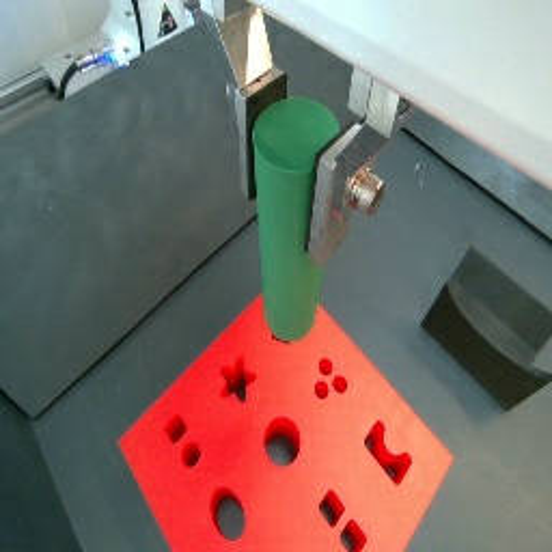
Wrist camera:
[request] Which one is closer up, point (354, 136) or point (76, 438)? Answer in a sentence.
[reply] Looking at point (354, 136) and point (76, 438), what sits nearer the lens is point (354, 136).
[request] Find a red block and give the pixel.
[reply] (292, 443)
